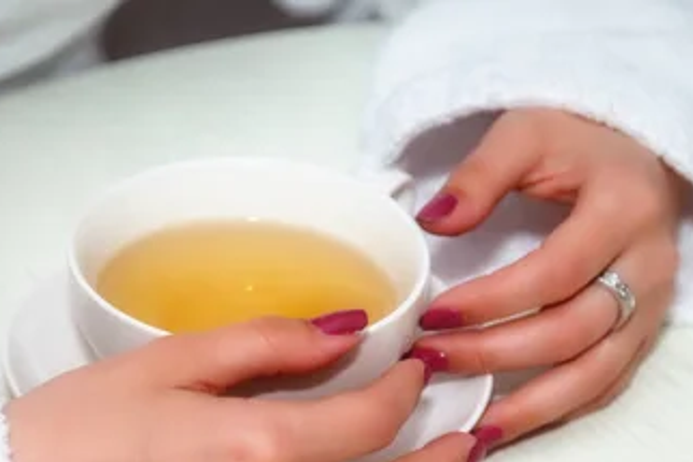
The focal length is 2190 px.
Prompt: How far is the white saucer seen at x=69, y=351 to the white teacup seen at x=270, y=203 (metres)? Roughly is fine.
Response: 0.08 metres

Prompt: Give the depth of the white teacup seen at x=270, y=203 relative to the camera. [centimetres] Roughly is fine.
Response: 64 centimetres

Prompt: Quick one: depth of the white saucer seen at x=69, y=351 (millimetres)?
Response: 619 millimetres

